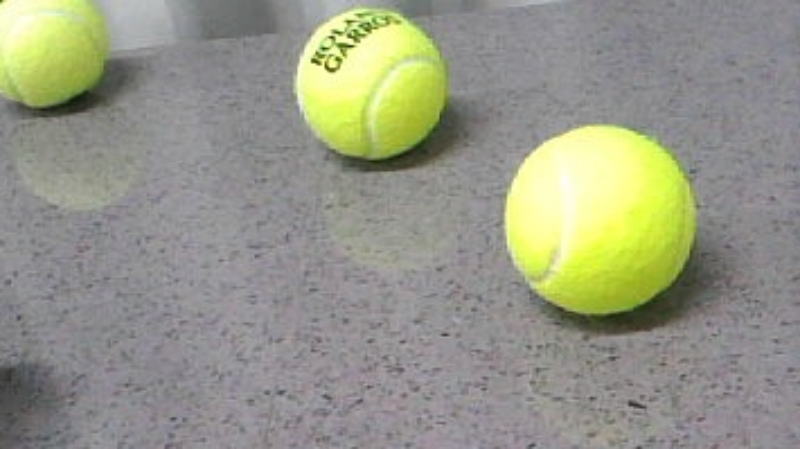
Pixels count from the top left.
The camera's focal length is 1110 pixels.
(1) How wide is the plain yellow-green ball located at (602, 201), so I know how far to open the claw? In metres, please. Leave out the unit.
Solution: 0.065
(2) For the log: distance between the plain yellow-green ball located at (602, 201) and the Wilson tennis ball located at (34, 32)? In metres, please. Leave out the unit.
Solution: 0.343
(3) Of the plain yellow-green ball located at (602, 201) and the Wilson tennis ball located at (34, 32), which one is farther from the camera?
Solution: Wilson tennis ball
